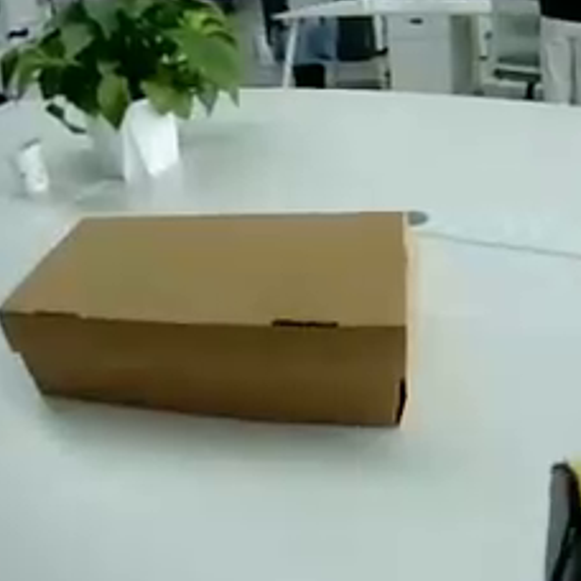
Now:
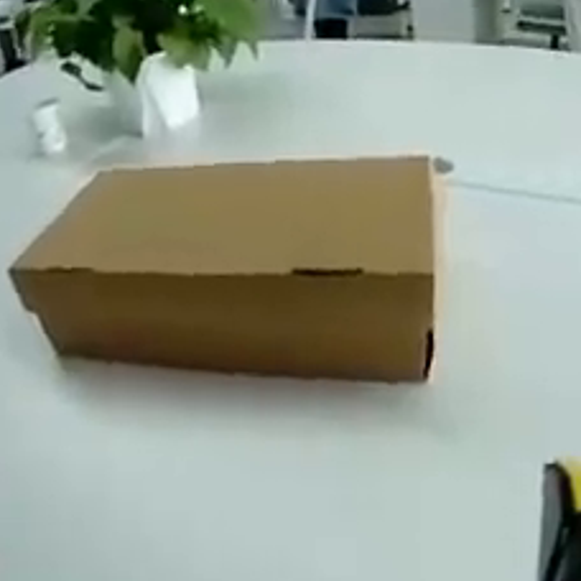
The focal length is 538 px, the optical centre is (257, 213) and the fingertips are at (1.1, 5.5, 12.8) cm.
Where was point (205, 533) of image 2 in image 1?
[190, 569]
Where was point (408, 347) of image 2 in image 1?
[384, 395]
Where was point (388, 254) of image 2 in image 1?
[363, 307]
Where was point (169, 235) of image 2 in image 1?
[153, 284]
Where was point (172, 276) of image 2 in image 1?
[155, 323]
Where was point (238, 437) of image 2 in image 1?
[220, 477]
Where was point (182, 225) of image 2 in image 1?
[166, 275]
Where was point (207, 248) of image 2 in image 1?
[191, 298]
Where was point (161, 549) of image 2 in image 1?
out of view
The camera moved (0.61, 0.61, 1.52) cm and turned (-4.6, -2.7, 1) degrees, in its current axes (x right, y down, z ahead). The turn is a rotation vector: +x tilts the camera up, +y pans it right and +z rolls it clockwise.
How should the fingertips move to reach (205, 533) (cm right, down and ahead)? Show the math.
Same point in image 1: (190, 569)
Lens distortion: too large to triangulate
Estimated depth ~ 25.8 cm
Right of the camera ~ -2.9 cm
Down from the camera ~ 17.7 cm
From the fingertips = (right, down, depth) - fingertips = (-2.9, 17.7, 25.8) - (1.1, 5.5, 12.8) = (-4.0, 12.2, 13.0) cm
Between the fingers? no
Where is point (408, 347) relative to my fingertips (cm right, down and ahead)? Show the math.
Same point in image 1: (384, 395)
Lens distortion: too large to triangulate
Estimated depth ~ 31.4 cm
Right of the camera ~ 9.3 cm
Down from the camera ~ 8.3 cm
From the fingertips = (right, down, depth) - fingertips = (9.3, 8.3, 31.4) - (1.1, 5.5, 12.8) = (8.2, 2.8, 18.6) cm
Between the fingers? no
